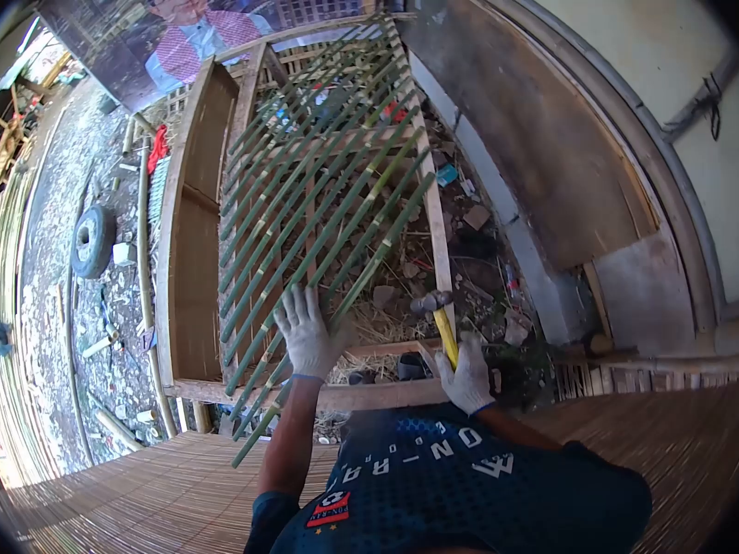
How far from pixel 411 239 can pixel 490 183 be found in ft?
1.628

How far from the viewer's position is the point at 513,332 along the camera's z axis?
3.905 feet

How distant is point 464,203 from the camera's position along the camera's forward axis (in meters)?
1.409

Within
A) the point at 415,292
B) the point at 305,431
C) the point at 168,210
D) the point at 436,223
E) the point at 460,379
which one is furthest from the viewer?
the point at 415,292

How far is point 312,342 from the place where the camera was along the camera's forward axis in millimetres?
524

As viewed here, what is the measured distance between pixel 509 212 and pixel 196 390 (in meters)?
1.388

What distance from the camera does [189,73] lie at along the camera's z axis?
1.164 metres

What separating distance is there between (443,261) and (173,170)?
82.2cm

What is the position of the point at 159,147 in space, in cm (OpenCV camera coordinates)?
(-162.4, -100.3, 157.6)

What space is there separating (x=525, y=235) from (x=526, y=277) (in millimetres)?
219

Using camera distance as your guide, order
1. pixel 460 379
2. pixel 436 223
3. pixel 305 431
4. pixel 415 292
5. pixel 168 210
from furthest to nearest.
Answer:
pixel 415 292, pixel 168 210, pixel 436 223, pixel 460 379, pixel 305 431

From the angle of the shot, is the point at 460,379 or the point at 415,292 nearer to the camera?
the point at 460,379

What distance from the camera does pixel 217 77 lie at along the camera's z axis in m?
0.855

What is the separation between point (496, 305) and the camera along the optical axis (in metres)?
1.290

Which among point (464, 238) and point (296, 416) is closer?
point (296, 416)

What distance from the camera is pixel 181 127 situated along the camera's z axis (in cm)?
68.8

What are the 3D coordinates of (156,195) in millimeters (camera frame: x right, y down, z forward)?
(-1490, -570, 1514)

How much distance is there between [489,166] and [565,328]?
0.823 meters

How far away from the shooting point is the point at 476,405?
0.450 metres

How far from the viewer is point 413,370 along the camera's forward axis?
133.6 cm

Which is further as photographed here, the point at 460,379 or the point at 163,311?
the point at 163,311

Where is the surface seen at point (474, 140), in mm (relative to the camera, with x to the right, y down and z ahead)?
(523, -675, 1223)

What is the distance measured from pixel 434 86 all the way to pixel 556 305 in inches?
51.05
